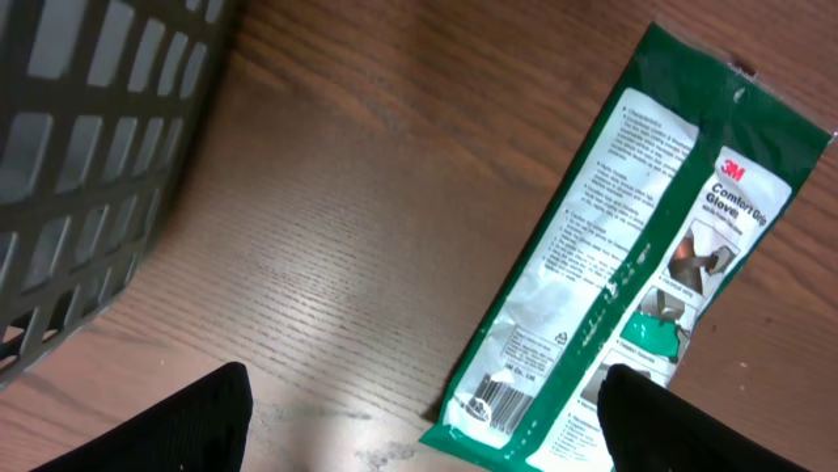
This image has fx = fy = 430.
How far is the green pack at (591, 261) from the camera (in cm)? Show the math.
Actual size ≈ 12.1 cm
Endpoints: (534, 229), (697, 322)
Apparent size = sqrt((697 - 534)^2 + (322 - 229)^2) = 188 px
Distance from the camera = focal length * actual size / apparent size = 430 * 12.1 / 188 = 27.7 cm
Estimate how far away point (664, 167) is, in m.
0.25
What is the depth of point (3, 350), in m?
0.15
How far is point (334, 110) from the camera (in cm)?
25.1
